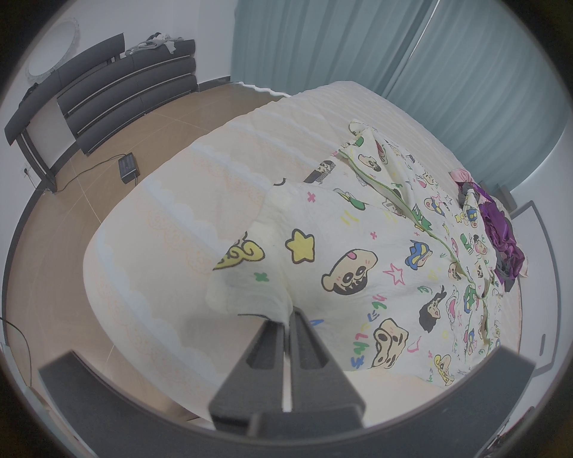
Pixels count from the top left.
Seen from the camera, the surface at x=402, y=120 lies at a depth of 20.7 inches.
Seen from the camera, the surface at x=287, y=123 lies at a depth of 9.2 inches.
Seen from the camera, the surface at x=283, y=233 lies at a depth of 4.6 inches.
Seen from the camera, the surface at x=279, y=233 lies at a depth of 4.6 inches.
